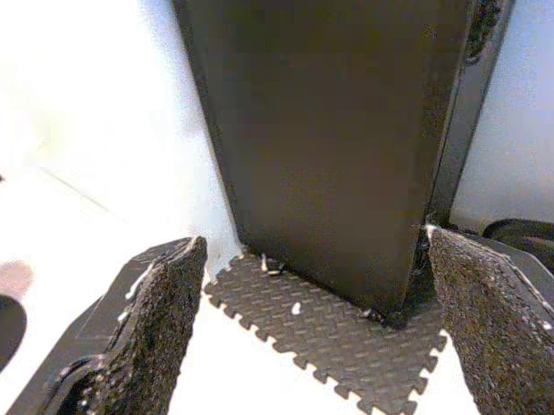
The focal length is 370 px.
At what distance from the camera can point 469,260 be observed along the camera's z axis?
8.3 centimetres

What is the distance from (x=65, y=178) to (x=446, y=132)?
108.8 centimetres

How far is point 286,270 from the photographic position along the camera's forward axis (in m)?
0.977

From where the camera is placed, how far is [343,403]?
756mm

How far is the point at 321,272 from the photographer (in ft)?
2.807

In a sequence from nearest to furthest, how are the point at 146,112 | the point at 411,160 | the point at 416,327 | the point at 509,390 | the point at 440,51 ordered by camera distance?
the point at 509,390 < the point at 440,51 < the point at 411,160 < the point at 146,112 < the point at 416,327

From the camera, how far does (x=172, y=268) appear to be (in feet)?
0.269

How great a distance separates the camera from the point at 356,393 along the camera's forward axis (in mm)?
758

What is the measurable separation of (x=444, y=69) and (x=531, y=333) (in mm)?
403

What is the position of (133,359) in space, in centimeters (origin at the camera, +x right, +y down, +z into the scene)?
(-2.5, 2.6, 6.4)

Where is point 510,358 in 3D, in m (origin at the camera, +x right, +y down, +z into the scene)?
(0.044, 0.028, 0.067)

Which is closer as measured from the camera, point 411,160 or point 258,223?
point 411,160

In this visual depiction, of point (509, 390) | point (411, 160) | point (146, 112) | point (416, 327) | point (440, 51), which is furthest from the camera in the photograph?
point (416, 327)

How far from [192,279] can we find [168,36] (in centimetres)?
62.7

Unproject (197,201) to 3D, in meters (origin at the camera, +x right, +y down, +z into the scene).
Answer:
(-0.181, -0.014, 0.836)

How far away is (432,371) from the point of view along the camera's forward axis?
29.91 inches

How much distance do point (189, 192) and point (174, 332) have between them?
0.753m

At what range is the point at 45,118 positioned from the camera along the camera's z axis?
896mm

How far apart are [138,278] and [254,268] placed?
94.0 cm

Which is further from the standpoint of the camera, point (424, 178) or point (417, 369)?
point (417, 369)

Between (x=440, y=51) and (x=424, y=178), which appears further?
(x=424, y=178)

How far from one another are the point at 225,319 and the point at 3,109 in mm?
825

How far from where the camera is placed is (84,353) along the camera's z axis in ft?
0.202
